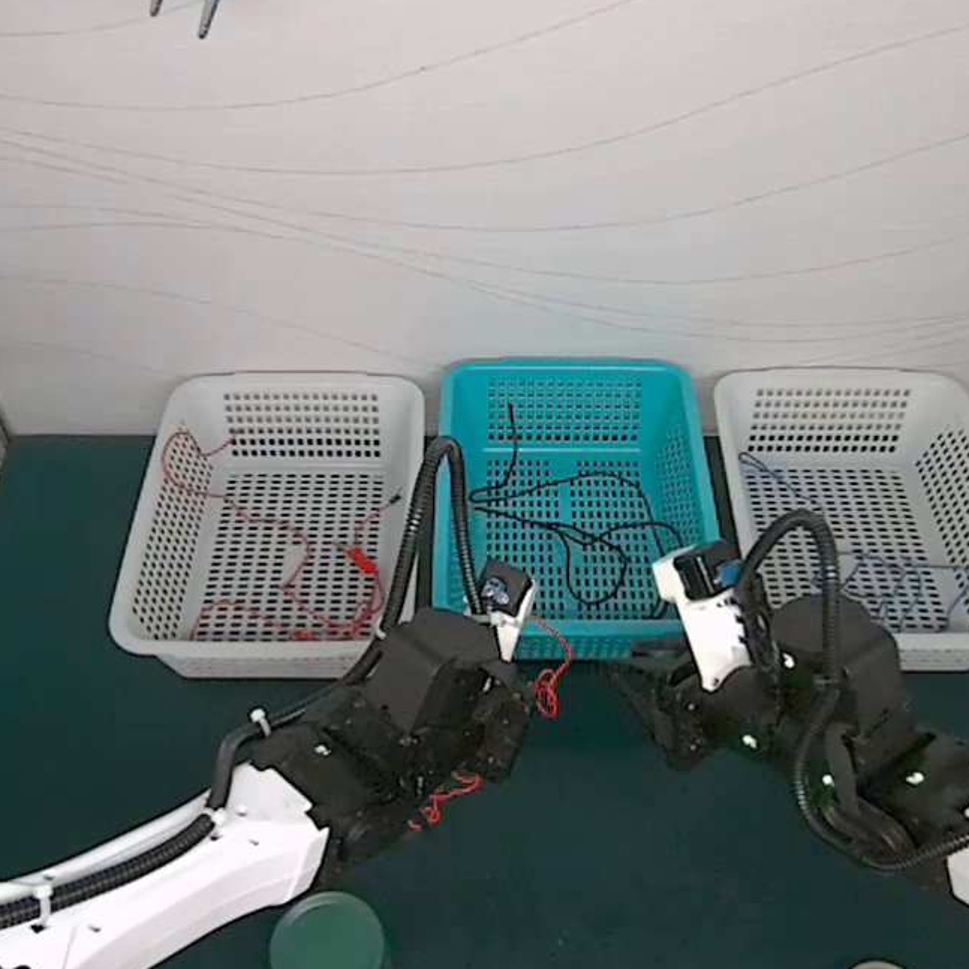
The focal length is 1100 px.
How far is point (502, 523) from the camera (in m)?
1.170
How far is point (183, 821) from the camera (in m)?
0.531
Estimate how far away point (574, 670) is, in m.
0.855
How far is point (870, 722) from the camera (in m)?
0.623
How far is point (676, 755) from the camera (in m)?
0.733
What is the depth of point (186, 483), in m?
1.131
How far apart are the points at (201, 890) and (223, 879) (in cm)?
1.5
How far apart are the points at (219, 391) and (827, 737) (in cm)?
76.1
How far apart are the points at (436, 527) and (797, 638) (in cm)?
46.0
